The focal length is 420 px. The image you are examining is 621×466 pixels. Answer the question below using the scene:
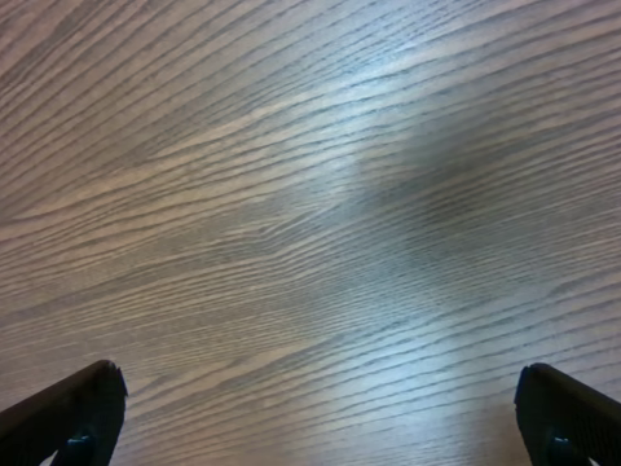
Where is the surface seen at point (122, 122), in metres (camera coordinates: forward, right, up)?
(0.290, -0.129, 0.076)

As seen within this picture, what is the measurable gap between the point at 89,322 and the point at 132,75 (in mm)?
205

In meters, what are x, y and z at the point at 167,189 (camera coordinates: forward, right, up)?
(0.298, -0.101, 0.031)

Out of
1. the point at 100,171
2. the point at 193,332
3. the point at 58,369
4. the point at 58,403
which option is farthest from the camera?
the point at 58,369

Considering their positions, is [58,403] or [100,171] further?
[100,171]

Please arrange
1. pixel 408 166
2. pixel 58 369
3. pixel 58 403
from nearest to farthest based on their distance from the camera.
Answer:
pixel 58 403, pixel 408 166, pixel 58 369

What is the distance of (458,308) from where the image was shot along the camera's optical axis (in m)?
0.275

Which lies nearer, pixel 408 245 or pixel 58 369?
pixel 408 245

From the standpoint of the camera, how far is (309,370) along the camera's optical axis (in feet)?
1.041

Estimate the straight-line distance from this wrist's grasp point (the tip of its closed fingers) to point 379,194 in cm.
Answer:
18.4

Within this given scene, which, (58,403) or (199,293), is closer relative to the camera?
(58,403)

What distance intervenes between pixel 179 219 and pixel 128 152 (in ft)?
0.190

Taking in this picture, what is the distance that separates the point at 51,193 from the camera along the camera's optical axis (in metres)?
0.322

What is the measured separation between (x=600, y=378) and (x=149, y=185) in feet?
1.086

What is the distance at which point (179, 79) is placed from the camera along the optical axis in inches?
10.69

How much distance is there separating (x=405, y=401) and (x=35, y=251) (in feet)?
1.031

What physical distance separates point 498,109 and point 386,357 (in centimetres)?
18.0

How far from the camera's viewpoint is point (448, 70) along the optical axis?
23.4cm

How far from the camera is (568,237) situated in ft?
0.805

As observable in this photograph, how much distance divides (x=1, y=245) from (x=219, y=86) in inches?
9.33

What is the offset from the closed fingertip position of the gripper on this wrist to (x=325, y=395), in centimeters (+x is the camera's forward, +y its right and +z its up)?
(22.6, 1.0, -9.0)

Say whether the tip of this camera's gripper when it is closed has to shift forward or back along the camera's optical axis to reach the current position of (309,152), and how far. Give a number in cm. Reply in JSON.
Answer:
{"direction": "forward", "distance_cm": 17.2}

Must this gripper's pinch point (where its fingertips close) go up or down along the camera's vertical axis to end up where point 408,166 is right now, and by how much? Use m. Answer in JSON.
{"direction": "up", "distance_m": 0.075}

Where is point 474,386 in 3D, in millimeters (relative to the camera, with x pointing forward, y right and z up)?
(290, 114, -107)

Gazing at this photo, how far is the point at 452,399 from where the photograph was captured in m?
0.297

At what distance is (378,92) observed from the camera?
0.246m

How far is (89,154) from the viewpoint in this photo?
0.304 meters
